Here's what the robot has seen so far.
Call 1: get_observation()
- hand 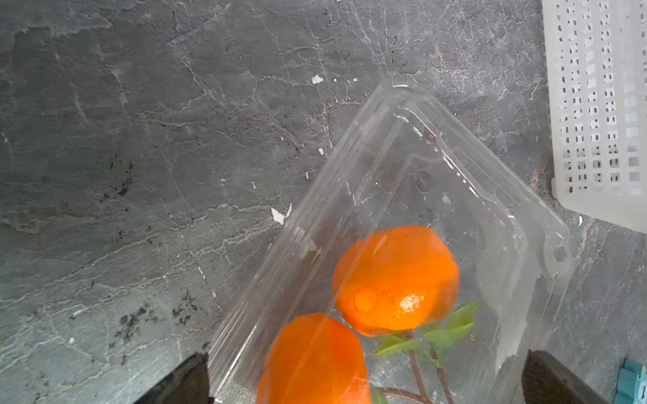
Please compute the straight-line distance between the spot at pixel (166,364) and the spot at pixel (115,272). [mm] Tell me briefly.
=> Roughly 44 millimetres.
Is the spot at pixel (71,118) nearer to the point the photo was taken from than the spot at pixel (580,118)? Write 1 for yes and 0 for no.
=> 1
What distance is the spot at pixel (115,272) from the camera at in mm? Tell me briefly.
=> Looks like 148 millimetres.
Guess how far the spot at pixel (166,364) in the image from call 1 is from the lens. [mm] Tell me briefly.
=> Roughly 156 millimetres from the viewpoint.
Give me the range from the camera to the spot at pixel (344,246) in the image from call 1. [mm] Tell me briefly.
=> Estimated at 192 millimetres.
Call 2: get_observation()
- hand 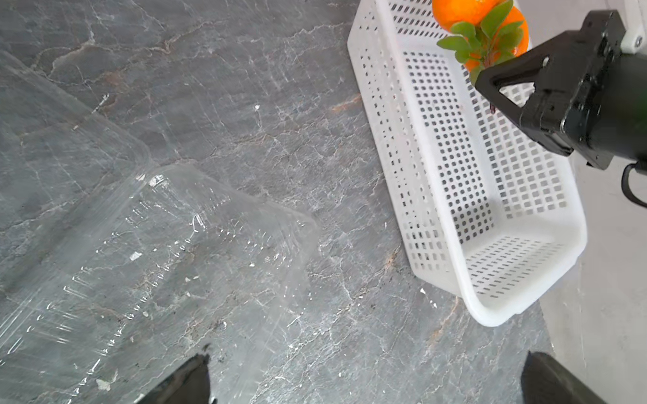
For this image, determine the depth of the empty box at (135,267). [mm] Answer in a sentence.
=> The empty box at (135,267) sits about 247 millimetres away.
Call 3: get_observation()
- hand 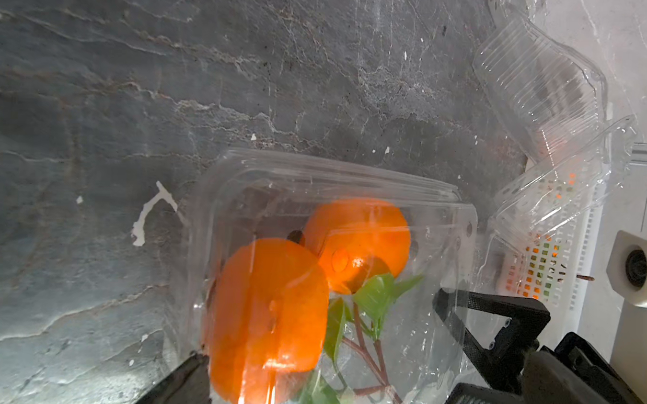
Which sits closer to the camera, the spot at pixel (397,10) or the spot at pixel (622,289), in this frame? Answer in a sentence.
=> The spot at pixel (622,289) is closest.
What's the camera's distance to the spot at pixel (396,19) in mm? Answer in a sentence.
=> It's roughly 223 millimetres from the lens.
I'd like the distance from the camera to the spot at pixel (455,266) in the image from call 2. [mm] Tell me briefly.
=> Somewhere near 250 millimetres.
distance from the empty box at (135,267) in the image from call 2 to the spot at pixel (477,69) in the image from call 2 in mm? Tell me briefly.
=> Best guess: 297 millimetres.
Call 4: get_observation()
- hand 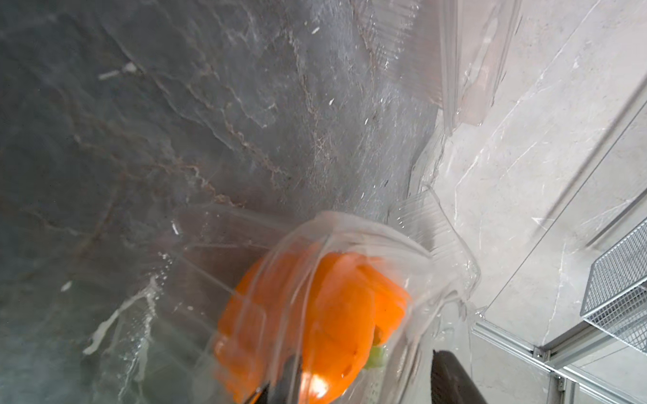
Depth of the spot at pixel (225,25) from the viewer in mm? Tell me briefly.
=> Around 102 millimetres.
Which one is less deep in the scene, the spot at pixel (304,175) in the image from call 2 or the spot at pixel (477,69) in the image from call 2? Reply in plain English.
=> Going with the spot at pixel (477,69) in the image from call 2.
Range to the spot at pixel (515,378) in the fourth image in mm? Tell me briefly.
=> Around 761 millimetres.
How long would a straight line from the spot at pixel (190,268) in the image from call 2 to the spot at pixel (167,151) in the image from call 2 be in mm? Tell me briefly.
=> Roughly 87 millimetres.
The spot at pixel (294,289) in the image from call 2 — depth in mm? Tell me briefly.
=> Maybe 294 millimetres.
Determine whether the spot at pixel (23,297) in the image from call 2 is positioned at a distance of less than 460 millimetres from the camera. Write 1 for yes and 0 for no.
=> 1
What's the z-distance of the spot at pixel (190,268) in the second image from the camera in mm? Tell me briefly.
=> Somewhere near 262 millimetres.
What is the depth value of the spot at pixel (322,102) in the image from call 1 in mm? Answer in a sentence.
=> The camera is 186 millimetres from the spot at pixel (322,102) in the image from call 1.
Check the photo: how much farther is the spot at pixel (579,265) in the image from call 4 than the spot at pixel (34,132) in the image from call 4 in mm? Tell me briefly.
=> by 431 millimetres
